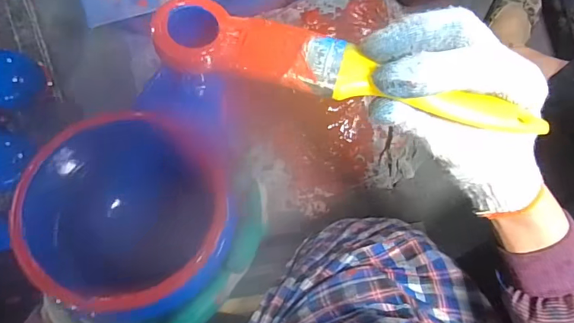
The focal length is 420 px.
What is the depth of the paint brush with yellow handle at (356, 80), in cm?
22.3
